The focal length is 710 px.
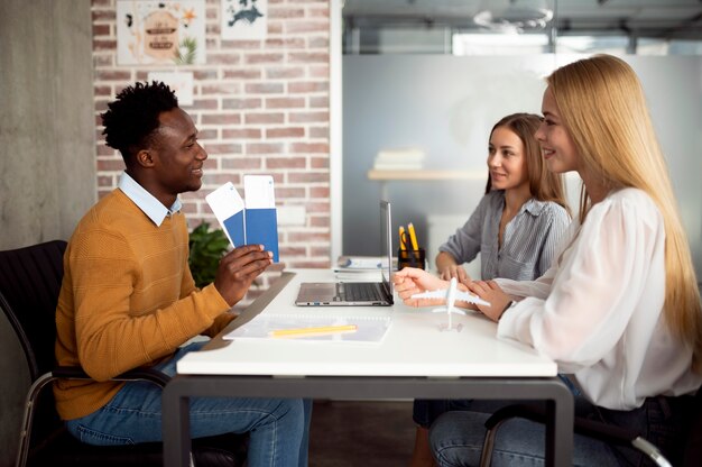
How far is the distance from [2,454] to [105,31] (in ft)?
6.84

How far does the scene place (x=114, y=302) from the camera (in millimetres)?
1645

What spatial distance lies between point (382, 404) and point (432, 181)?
118cm

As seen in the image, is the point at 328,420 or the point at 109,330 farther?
the point at 328,420

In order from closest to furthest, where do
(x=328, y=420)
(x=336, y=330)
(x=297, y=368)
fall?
(x=297, y=368), (x=336, y=330), (x=328, y=420)

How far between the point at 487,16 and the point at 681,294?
2.46m

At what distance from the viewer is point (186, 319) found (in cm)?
165

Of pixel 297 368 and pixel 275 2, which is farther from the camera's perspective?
pixel 275 2

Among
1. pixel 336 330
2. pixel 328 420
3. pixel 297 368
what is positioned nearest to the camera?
pixel 297 368

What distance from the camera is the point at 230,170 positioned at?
367 cm

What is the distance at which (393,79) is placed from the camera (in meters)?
3.65

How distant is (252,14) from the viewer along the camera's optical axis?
11.7 ft

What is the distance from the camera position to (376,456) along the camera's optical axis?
298 centimetres

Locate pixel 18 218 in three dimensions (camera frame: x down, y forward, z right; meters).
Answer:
(-0.06, 2.72, -1.28)

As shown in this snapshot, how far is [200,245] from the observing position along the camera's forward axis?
3.31 metres

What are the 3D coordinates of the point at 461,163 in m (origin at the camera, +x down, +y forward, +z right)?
(-0.36, 3.70, 0.58)

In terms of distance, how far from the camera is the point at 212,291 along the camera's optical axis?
1682 millimetres

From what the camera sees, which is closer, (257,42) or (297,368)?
(297,368)

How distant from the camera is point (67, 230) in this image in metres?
3.23

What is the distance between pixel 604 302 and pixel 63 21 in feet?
9.19

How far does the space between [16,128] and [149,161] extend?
1.06 meters

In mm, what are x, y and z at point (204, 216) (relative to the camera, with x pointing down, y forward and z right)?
(-90, 3697, -762)

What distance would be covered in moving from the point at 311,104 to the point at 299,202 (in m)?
0.50
